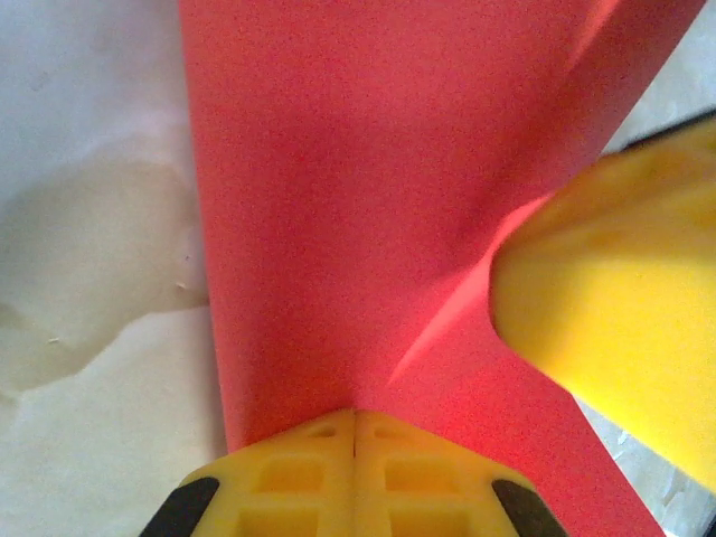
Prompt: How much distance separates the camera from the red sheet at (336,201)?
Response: approximately 7.9 cm

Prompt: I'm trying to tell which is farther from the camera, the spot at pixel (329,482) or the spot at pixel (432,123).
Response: the spot at pixel (432,123)

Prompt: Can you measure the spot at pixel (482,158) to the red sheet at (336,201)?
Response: approximately 3.9 cm

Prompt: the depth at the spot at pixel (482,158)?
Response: approximately 9.7 cm

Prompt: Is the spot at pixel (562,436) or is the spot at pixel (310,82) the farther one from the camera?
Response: the spot at pixel (562,436)

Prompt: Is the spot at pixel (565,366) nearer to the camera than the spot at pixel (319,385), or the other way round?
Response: the spot at pixel (565,366)

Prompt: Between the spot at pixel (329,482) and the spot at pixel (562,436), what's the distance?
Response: approximately 8.4 cm

